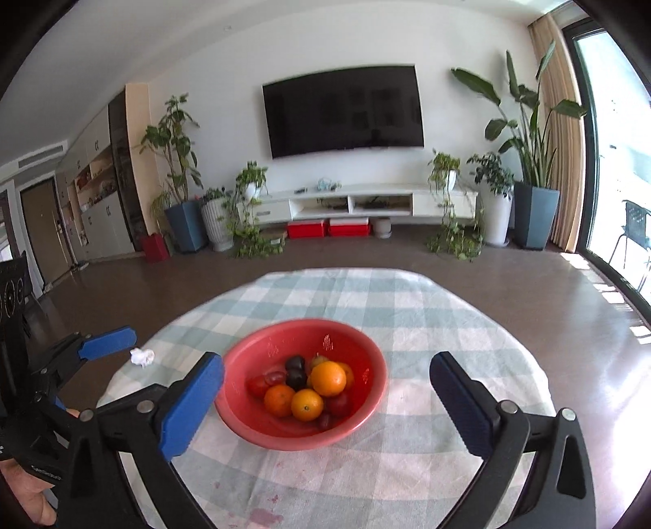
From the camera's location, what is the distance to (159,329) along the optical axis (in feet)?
4.273

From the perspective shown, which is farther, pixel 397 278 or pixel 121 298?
pixel 121 298

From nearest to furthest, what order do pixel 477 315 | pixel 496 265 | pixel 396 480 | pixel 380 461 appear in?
pixel 396 480
pixel 380 461
pixel 477 315
pixel 496 265

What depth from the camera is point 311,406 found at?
0.777 ft

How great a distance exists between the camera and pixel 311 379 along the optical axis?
10.19 inches

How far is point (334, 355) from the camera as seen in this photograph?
0.329 metres

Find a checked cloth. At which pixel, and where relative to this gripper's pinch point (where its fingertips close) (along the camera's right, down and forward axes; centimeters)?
[427, 318], offset (17.1, 2.4, 26.8)

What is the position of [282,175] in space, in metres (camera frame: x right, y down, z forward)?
(-0.414, -1.007, 2.183)

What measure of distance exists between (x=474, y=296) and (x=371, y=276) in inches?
39.58

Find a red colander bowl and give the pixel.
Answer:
(240,427)

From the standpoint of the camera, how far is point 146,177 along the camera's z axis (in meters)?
2.262

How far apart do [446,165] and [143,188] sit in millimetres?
3201

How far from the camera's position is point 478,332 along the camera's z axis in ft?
1.129

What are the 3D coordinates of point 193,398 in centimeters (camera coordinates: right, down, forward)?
(-4.9, 4.3, 7.6)

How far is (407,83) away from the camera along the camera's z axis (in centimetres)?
150.5

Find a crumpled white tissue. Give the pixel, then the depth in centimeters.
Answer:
[141, 357], 34.3 centimeters

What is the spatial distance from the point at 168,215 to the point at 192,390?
2775 mm

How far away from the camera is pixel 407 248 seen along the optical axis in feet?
6.038

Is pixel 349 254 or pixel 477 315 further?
pixel 349 254

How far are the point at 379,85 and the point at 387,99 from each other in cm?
15.2
